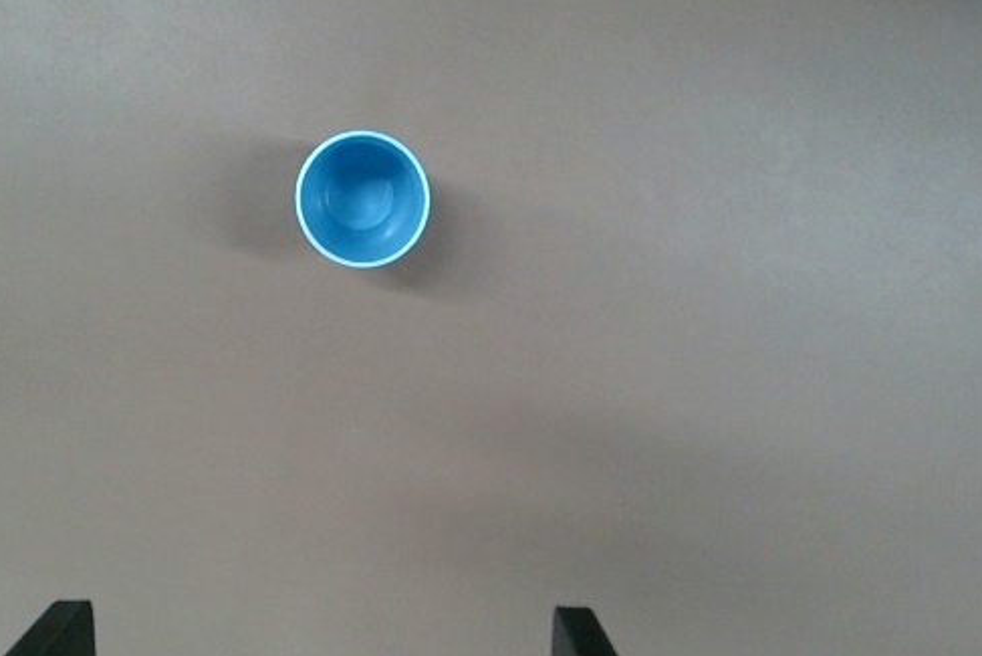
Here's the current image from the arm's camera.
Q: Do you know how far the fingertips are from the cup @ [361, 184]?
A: Around 42.2 centimetres, I'd say.
